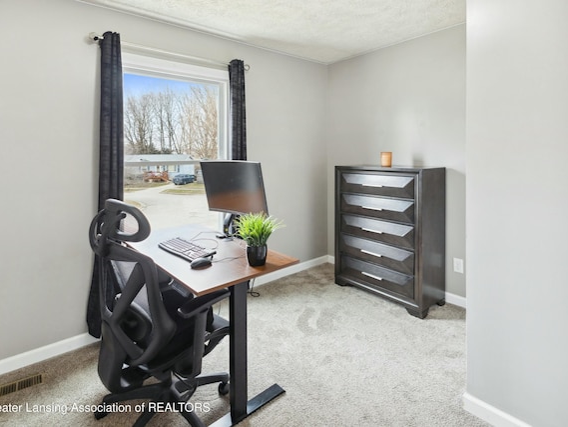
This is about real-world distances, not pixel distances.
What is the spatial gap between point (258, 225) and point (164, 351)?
735 millimetres

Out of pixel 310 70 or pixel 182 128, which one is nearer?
pixel 182 128

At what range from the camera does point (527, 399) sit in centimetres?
158

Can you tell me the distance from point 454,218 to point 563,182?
166cm

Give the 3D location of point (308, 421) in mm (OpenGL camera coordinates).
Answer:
(125, -1062, -1705)

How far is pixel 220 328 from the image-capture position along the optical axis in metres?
1.77

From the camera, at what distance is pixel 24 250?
211cm

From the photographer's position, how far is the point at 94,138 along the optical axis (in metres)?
2.35

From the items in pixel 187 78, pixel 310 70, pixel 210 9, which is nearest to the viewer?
pixel 210 9

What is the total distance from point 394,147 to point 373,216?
824 mm

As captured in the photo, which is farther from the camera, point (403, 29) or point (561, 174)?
point (403, 29)

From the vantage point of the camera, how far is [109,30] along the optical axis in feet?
7.76

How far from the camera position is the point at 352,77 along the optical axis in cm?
376

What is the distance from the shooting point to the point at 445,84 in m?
3.01

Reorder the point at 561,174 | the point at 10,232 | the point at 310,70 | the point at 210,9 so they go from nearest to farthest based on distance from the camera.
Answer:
the point at 561,174
the point at 10,232
the point at 210,9
the point at 310,70

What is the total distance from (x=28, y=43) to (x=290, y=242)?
284cm

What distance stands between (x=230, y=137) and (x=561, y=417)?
113 inches

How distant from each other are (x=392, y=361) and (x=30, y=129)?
2815 mm

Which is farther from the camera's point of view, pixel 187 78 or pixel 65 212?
pixel 187 78

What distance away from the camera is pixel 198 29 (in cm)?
282

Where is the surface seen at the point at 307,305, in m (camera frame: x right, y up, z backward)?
(0.22, -0.84, -3.06)

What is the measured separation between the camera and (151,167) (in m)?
2.79

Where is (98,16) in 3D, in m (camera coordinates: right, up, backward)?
(-1.32, 1.40, -2.31)
